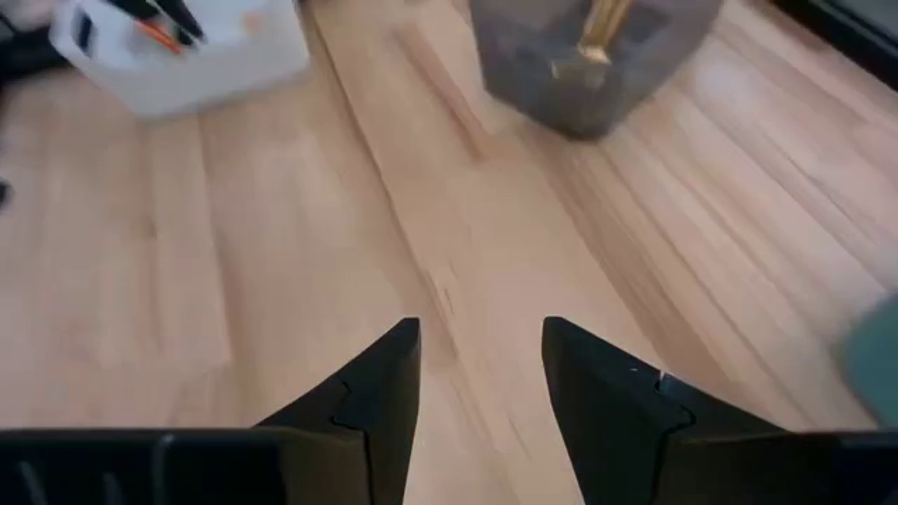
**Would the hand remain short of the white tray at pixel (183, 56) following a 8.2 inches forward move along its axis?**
Yes

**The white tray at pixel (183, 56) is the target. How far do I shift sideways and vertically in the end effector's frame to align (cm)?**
23.5 left, 7.9 up

